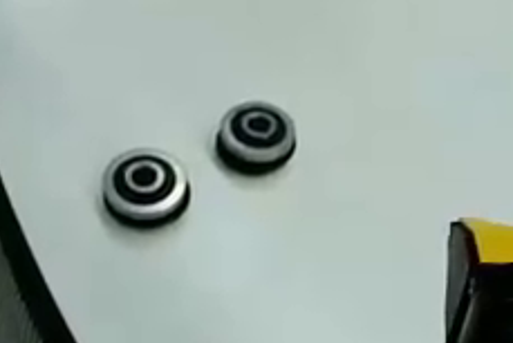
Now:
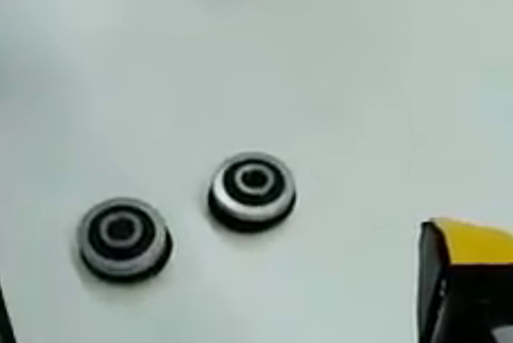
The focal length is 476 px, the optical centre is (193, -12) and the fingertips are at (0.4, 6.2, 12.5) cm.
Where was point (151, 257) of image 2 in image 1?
[173, 202]
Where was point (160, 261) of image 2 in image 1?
[181, 204]
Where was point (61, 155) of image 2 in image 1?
[70, 114]
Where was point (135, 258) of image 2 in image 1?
[159, 203]
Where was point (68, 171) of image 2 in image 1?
[79, 128]
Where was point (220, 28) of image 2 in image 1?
out of view
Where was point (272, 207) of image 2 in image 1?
[276, 149]
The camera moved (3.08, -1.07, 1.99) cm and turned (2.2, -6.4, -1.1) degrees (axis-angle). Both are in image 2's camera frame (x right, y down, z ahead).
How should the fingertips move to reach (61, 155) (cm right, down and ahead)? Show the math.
In image 1: (70, 114)
Lens distortion: noticeable, but triangulation still works here
Corrected for the turn = (70, 114) rotated by (-2.2, 6.4, 1.1) degrees = (122, 129)
Disparity in x = 122 - 61 = 61 px
Pixels from centre = 122 - 193 = -71 px
Depth = (focal length · move right - pixels from centre · move ahead) / disparity = (476 · 3.08 - (-71) · 1.99) / 61 = (1466.08 - (-141.29)) / 61 = 1607.37 / 61 = 26.4 cm
Right of the camera ≈ -7.9 cm
Down from the camera ≈ 10.0 cm
Offset = (right, down, depth) - fingertips = (-7.9, 10.0, 26.4) - (0.4, 6.2, 12.5) = (-8.3, 3.8, 13.9) cm
Between the fingers? no
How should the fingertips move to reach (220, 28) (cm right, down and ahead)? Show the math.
In image 1: out of view, so can't triangulate
Depth ≈ 36.2 cm
Right of the camera = (x - centre x) · depth / focal length = (220 - 193) · 36.2 / 476 = 2.1 cm
Down from the camera = (y - centre y) · depth / focal length = (28 - (-12)) · 36.2 / 476 = 3.0 cm
Offset = (right, down, depth) - fingertips = (2.1, 3.0, 36.2) - (0.4, 6.2, 12.5) = (1.7, -3.2, 23.7) cm
Between the fingers? no
